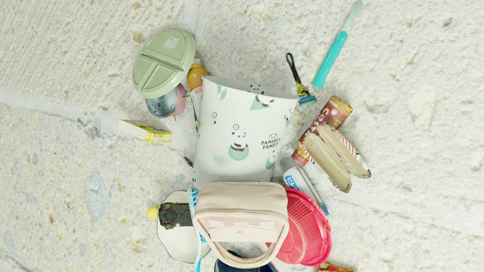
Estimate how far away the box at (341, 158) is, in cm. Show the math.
Opposite edges: (319, 124), (367, 178)
Physical size across the view ≈ 15.6 cm
Size in pixels = √((367 - 319)² + (178 - 124)²) = 72 px
Focal length ≈ 350 px
Distance = focal length · physical size / size in pixels = 350 · 15.6 / 72 = 75.8 cm
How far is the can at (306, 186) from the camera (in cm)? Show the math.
Opposite edges: (296, 165), (326, 215)
Physical size across the view ≈ 13.7 cm
Size in pixels = √((326 - 296)² + (215 - 165)²) = 58 px
Distance = focal length · physical size / size in pixels = 350 · 13.7 / 58 = 82.7 cm
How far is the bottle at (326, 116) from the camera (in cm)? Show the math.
Opposite edges: (344, 101), (297, 163)
Physical size across the view ≈ 18.0 cm
Size in pixels = √((344 - 297)² + (163 - 101)²) = 78 px
Distance = focal length · physical size / size in pixels = 350 · 18.0 / 78 = 80.8 cm
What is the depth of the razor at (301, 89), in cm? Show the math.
Opposite edges: (289, 52), (304, 105)
Physical size across the view ≈ 13.3 cm
Size in pixels = √((304 - 289)² + (105 - 52)²) = 55 px
Distance = focal length · physical size / size in pixels = 350 · 13.3 / 55 = 84.6 cm
